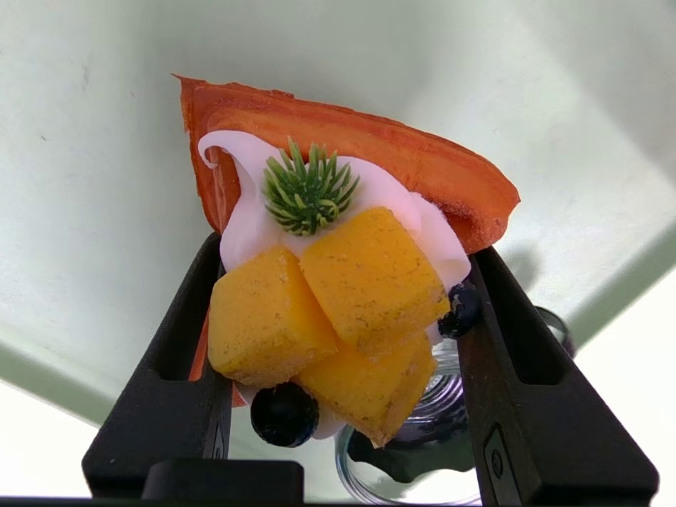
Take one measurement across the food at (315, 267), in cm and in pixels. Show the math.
True span ≈ 7.4 cm
Endpoints: (271, 441), (356, 112)
Span in pixels = √((356 − 271)² + (441 − 112)²) = 340 px
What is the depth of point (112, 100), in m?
0.158
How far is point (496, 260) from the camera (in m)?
0.109
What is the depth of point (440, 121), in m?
0.168
